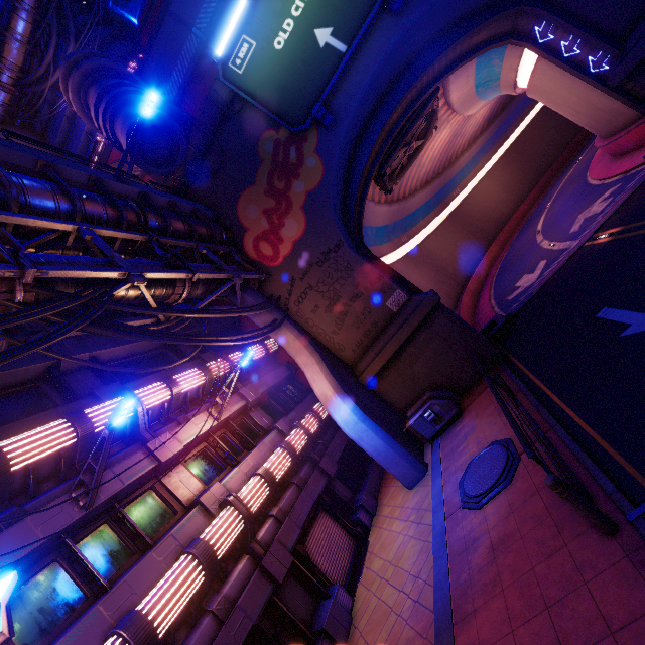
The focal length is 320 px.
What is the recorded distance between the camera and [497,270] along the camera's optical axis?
31484 mm

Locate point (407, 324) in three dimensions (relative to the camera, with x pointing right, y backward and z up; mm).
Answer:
(3786, -14336, -67)

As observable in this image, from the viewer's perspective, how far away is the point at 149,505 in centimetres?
913

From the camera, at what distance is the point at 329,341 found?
16328mm

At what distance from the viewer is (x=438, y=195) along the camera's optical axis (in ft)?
130

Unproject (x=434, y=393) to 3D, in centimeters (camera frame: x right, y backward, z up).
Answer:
(467, -1340, -295)

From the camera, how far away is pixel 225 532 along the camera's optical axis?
849 centimetres

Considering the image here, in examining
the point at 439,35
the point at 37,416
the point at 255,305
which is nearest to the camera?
the point at 37,416

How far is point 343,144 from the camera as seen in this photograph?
606 inches

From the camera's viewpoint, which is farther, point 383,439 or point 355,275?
point 355,275

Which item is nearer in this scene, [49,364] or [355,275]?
[49,364]

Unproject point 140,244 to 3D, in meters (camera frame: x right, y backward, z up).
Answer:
(-6.77, -12.00, 2.91)

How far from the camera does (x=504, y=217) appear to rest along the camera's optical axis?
42.3m

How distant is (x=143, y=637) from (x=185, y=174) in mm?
18310

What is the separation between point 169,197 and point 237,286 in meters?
4.96

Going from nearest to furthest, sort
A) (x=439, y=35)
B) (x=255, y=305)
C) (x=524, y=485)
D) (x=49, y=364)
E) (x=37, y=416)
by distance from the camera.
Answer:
1. (x=524, y=485)
2. (x=37, y=416)
3. (x=49, y=364)
4. (x=255, y=305)
5. (x=439, y=35)

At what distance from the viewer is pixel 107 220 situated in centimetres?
1039

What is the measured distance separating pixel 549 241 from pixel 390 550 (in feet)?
71.0

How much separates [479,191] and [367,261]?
37.1 m

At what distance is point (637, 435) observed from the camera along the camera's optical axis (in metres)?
5.79

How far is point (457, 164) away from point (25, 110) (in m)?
46.0

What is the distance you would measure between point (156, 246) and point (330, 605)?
1239 cm
